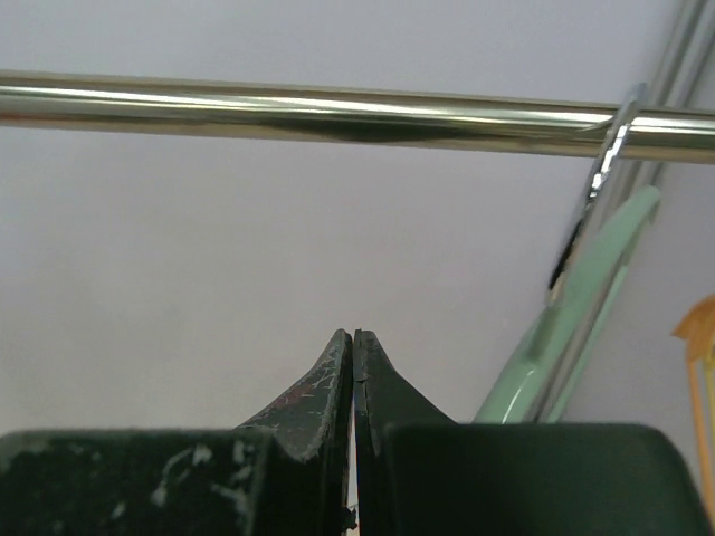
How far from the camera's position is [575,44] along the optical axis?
0.407m

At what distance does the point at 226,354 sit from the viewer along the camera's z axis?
1.444ft

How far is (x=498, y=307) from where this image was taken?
55.5cm

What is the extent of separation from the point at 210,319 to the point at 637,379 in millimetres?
479

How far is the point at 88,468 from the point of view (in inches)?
1.27

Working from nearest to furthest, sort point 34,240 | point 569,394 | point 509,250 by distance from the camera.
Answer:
point 34,240, point 509,250, point 569,394

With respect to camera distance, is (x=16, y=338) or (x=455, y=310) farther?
(x=455, y=310)

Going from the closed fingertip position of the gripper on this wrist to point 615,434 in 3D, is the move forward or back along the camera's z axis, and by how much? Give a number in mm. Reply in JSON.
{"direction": "back", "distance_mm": 115}

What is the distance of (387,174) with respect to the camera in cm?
40.0

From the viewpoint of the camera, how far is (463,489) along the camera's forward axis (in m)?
0.031

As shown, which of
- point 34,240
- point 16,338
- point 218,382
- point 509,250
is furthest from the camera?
point 509,250

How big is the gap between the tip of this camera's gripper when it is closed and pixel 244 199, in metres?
0.242

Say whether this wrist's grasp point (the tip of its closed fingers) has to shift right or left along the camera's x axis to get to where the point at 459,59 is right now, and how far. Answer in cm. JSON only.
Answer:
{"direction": "right", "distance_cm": 8.1}

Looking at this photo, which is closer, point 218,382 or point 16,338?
point 16,338

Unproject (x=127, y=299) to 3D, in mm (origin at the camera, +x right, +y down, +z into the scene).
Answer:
(-176, 24, 373)

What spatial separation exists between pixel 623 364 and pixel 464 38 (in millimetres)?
423

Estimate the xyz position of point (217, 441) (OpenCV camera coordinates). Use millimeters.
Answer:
(-10, 12, 34)

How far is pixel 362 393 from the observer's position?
0.307 feet

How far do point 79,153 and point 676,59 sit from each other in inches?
19.25

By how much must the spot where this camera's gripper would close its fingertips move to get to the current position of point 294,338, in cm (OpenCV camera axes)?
(-5.9, 4.6, 31.3)

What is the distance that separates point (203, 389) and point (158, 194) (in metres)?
0.201

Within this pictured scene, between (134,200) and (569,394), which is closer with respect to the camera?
(134,200)

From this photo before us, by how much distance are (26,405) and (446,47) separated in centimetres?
43.8

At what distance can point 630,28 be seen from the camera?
1.358ft

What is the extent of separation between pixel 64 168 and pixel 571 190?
0.448 metres

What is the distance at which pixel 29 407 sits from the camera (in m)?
0.393

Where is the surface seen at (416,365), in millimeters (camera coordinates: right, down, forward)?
(68, 113, 555)
